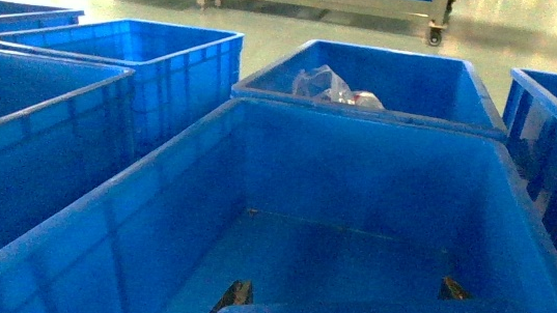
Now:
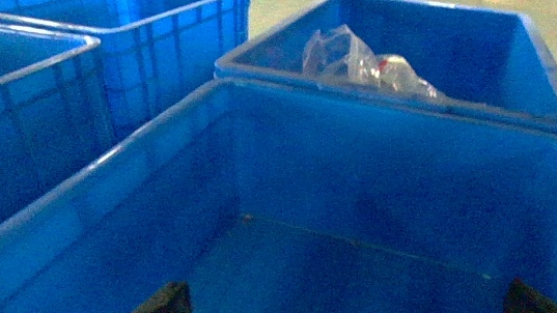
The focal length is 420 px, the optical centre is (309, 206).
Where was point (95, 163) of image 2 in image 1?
[166, 145]
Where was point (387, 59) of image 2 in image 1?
[359, 94]
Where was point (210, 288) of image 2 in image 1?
[228, 259]
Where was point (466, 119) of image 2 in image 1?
[421, 128]
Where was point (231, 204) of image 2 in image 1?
[241, 199]
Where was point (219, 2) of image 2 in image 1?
[219, 45]
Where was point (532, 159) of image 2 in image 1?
[469, 155]
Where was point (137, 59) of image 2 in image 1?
[157, 87]
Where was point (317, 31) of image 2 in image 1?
[302, 70]
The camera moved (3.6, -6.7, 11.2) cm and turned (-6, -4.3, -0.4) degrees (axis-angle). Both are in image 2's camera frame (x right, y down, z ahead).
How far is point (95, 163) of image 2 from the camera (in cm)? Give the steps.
Match in image 1: (166, 145)
Lens distortion: small
Corrected for the turn = (166, 145) rotated by (6, 4.3, 0.4) degrees = (198, 100)
Shift in x = 198 - 95 = 103 px
Pixels from centre = 198 - 309 = -111 px
Depth = (focal length * move right - pixels from centre * move ahead) / shift = (420 * 3.6 - (-111) * 11.2) / 103 = (1512 - (-1243.2)) / 103 = 2755.2 / 103 = 26.7 cm
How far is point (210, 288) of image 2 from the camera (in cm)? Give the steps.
Match in image 1: (228, 259)
Lens distortion: small
Corrected for the turn = (228, 259) rotated by (6, 4.3, 0.4) degrees = (261, 214)
Shift in y = 214 - 288 = -74 px
Pixels from centre = 214 - 206 = 8 px
Depth = (focal length * move down - pixels from centre * move ahead) / shift = (420 * (-6.7) - 8 * 11.2) / (-74) = (-2814 - 89.6) / (-74) = -2903.6 / (-74) = 39.2 cm
